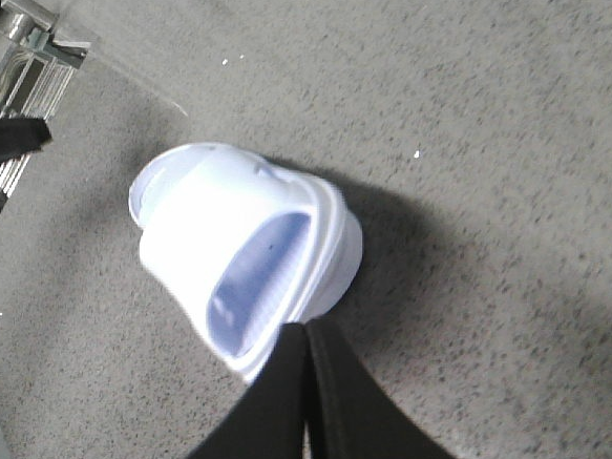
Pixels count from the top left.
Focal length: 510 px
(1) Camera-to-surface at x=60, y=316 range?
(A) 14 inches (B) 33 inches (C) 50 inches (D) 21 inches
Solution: D
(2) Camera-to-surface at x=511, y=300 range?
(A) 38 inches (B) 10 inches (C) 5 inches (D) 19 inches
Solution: B
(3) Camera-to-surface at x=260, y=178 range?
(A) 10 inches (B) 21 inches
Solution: A
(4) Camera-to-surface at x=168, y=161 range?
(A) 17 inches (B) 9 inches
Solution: A
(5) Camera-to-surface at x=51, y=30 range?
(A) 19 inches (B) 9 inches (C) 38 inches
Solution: C
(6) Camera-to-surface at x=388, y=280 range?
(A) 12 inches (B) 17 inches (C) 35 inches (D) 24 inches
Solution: A
